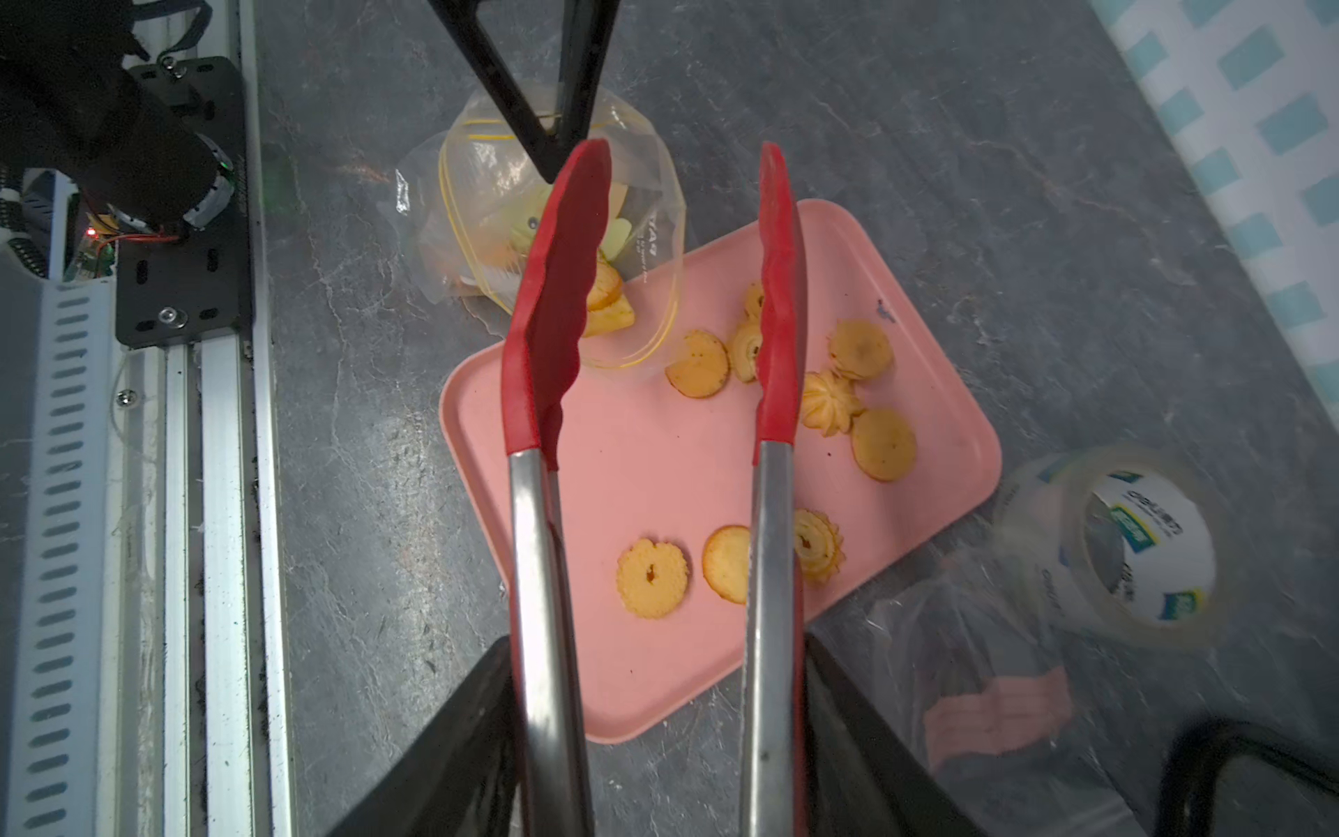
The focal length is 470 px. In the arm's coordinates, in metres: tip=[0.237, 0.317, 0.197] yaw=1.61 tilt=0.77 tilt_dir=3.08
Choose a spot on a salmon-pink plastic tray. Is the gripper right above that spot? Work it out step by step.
Salmon-pink plastic tray: at (653, 451)
Where the gripper would land: (631, 602)
Offset right in the image ≈ 0.011 m
Offset up in the image ≈ 0.082 m
Image right, in the arm's axes = (cos(yaw), sin(yaw)) = (cos(1.61), sin(1.61)) = (-0.039, 0.999)
Image up, in the arm's axes = (-sin(yaw), cos(yaw)) = (-0.999, -0.039)
Move = offset right × image right + offset up × image up = 0.011 × (-0.039, 0.999) + 0.082 × (-0.999, -0.039) = (-0.082, 0.008) m
Target = tip + move = (0.237, 0.317) + (-0.082, 0.008) = (0.155, 0.325) m
Distance to move = √((-0.082)² + 0.008²) = 0.082 m
Lined up (within 0.02 m)? 0.082 ≥ 0.02, so no
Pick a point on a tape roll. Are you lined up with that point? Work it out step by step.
Tape roll: at (1164, 594)
Where the gripper would land: (631, 602)
Offset right in the image ≈ 0.305 m
Offset up in the image ≈ 0.005 m
Image right, in the arm's axes = (cos(yaw), sin(yaw)) = (cos(1.61), sin(1.61)) = (-0.039, 0.999)
Image up, in the arm's axes = (-sin(yaw), cos(yaw)) = (-0.999, -0.039)
Move = offset right × image right + offset up × image up = 0.305 × (-0.039, 0.999) + 0.005 × (-0.999, -0.039) = (-0.017, 0.304) m
Target = tip + move = (0.237, 0.317) + (-0.017, 0.304) = (0.220, 0.621) m
Distance to move = √((-0.017)² + 0.304²) = 0.304 m
Lined up (within 0.02 m)? 0.304 ≥ 0.02, so no
